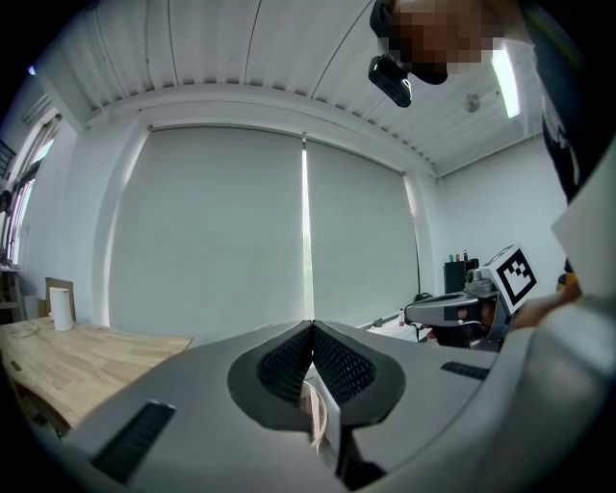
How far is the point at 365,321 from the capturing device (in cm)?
135.7

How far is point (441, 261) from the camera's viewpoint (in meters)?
1.780

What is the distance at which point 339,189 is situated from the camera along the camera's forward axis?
1.463m

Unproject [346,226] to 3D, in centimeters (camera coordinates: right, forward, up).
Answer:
(37.0, 142.6, 21.7)

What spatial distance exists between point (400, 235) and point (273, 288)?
5.587 feet

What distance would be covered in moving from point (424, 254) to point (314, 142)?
2.091 m

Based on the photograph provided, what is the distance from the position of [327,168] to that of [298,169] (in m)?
0.334

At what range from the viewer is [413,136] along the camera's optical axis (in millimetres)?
1577

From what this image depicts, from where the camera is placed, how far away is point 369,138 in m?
1.534

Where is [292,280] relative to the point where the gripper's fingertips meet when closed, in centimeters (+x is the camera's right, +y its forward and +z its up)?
(-15.5, 107.4, -21.4)

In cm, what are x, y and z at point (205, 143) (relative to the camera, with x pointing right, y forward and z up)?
(-97.6, 101.8, 97.9)

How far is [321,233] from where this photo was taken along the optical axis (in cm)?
130.5

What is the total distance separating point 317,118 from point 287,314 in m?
1.972

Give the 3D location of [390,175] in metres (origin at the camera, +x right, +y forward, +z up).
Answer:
(1.204, 1.899, 1.093)

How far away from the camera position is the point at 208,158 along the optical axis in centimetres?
102.3

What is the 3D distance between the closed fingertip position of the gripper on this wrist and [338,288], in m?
1.245

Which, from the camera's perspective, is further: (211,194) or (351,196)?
(351,196)

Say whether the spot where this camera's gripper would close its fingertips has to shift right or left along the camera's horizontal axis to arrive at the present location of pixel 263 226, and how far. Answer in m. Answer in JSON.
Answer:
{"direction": "left", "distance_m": 0.387}

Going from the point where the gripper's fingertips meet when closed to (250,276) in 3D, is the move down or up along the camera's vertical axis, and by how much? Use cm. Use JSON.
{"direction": "down", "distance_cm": 16.5}

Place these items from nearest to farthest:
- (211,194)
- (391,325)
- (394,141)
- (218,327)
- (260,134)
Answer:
(218,327) < (211,194) < (260,134) < (391,325) < (394,141)

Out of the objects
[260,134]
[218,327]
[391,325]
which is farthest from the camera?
[391,325]

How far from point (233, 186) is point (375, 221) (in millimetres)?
1512

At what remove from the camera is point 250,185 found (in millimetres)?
1149

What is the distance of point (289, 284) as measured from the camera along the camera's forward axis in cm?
117.2

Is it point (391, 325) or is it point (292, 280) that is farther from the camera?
point (391, 325)

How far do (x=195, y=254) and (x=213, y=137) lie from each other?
44.49 inches

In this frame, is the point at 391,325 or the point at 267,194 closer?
the point at 267,194
